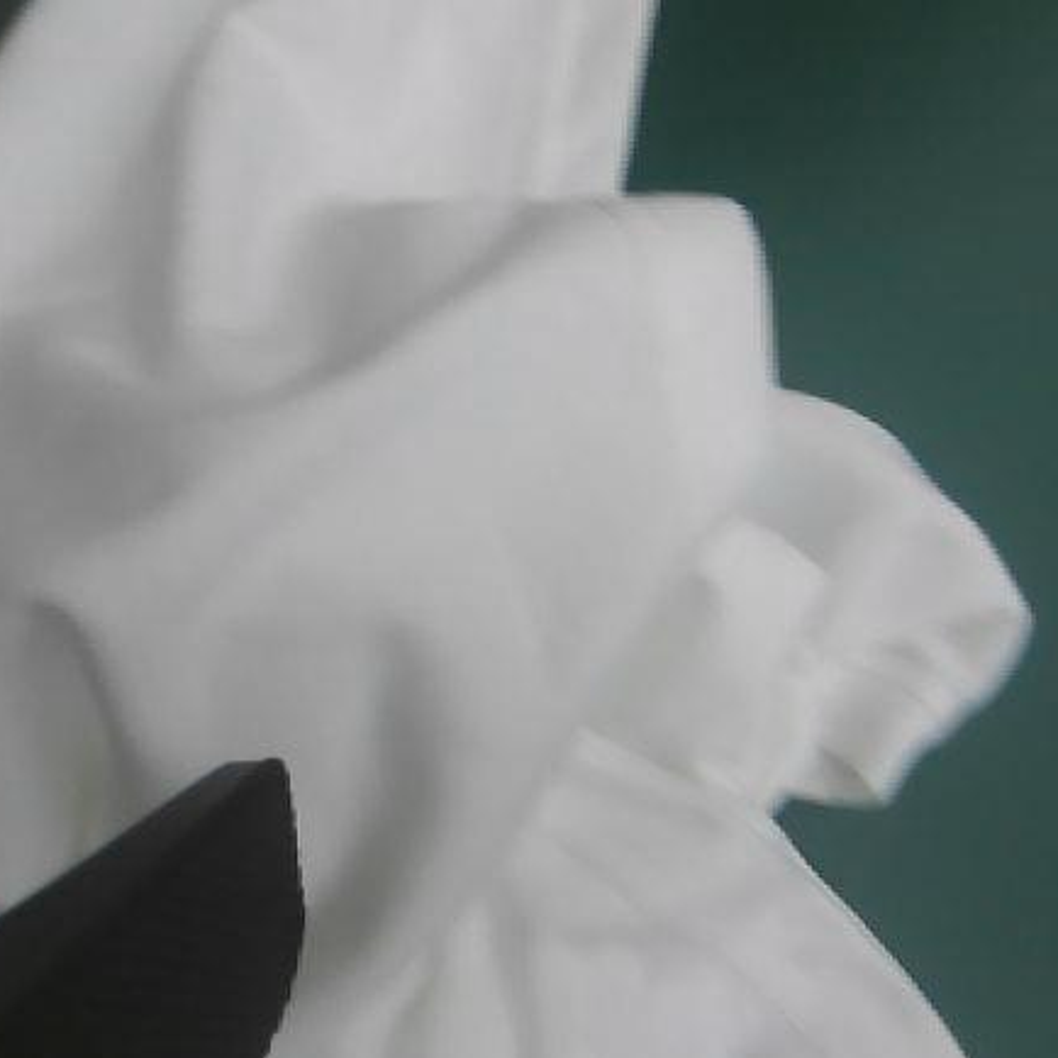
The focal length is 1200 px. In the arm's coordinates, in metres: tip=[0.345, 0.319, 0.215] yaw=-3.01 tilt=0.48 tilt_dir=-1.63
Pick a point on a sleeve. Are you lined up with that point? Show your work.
Sleeve: pixel (915, 656)
Spot straight below the gripper: (607, 754)
Error right in the picture ≈ 0.060 m
Error up in the picture ≈ 0.021 m
Picture right, in the arm's axes = (cos(yaw), sin(yaw)) = (cos(-3.01), sin(-3.01)) = (-0.991, -0.131)
Picture up, in the arm's axes = (-sin(yaw), cos(yaw)) = (0.131, -0.991)
Move = error right * picture right + error up * picture up = 0.060 * (-0.991, -0.131) + 0.021 * (0.131, -0.991) = (-0.057, -0.029) m
New position = tip + move = (0.345, 0.319) + (-0.057, -0.029) = (0.288, 0.290) m
Length of the move = sqrt((-0.057)^2 + (-0.029)^2) = 0.064 m
Lined up (within 0.02 m)? 0.064 >= 0.02, so no
